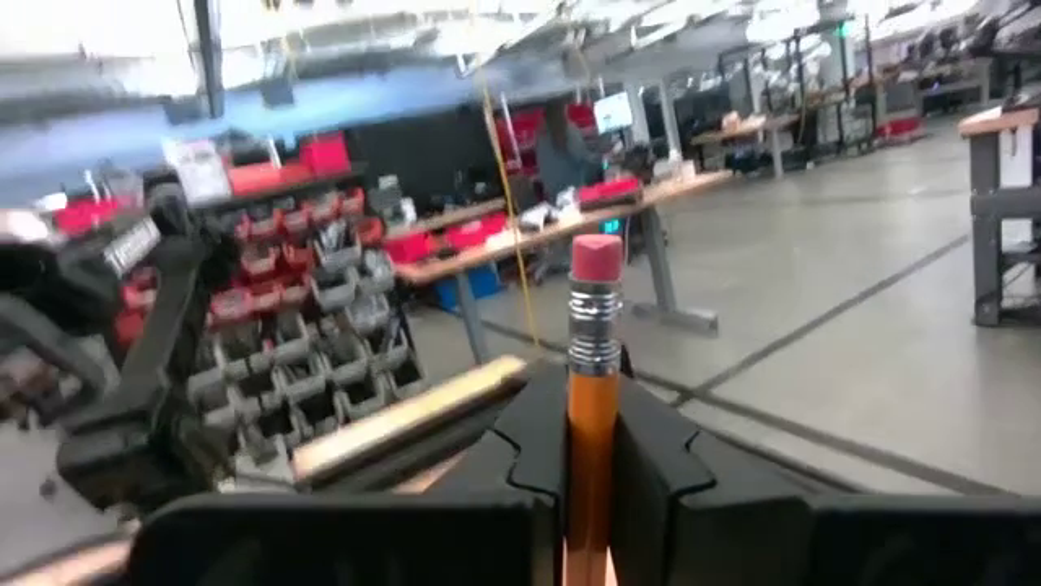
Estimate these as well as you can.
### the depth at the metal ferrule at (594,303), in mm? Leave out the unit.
76

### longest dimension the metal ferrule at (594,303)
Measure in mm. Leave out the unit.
14

